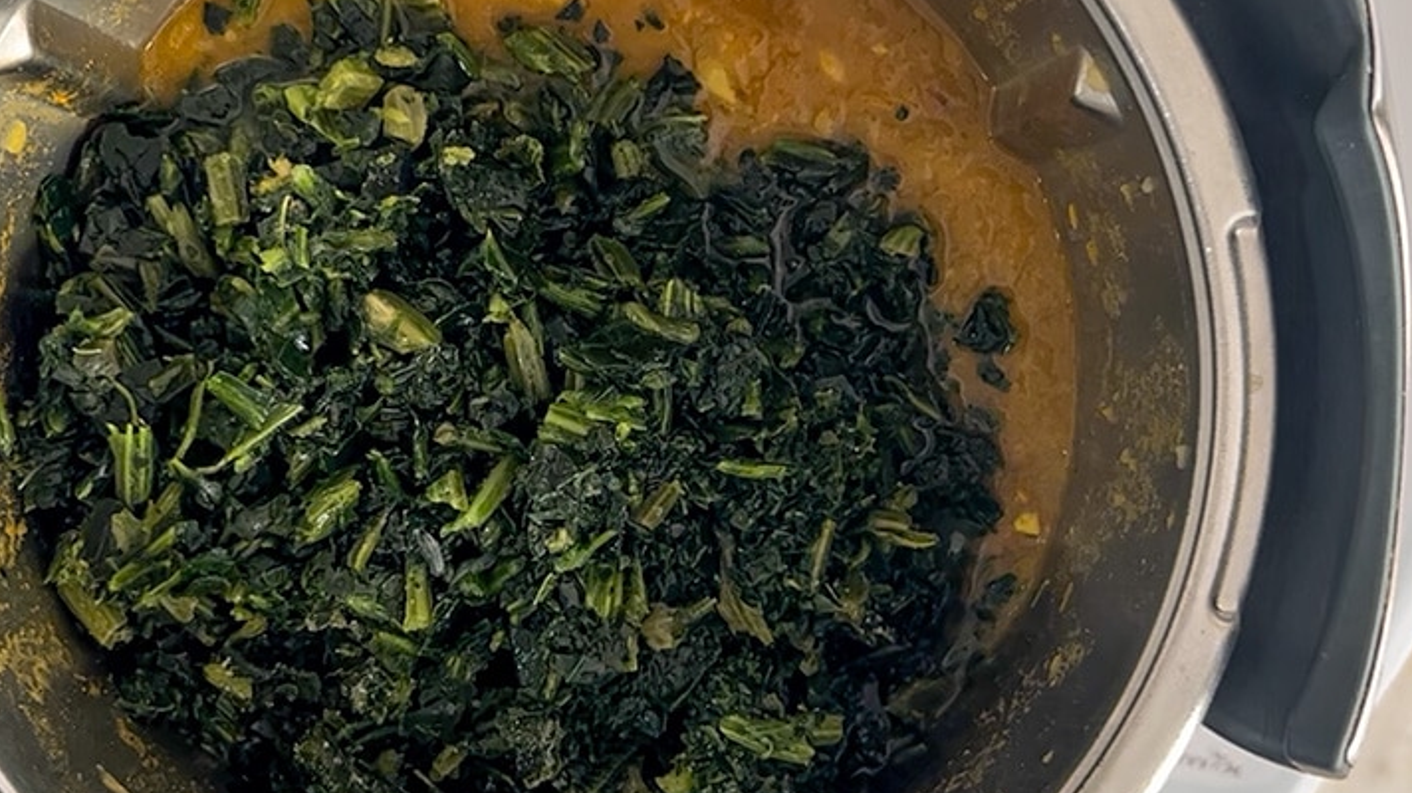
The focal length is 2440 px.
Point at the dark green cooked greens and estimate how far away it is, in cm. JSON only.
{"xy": [502, 454], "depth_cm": 36.3}
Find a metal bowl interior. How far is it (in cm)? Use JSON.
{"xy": [80, 64], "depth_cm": 33.9}
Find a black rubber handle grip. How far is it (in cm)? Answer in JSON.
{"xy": [1317, 238], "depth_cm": 29.9}
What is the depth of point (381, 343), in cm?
35.9
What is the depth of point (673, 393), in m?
0.36
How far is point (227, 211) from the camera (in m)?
0.35
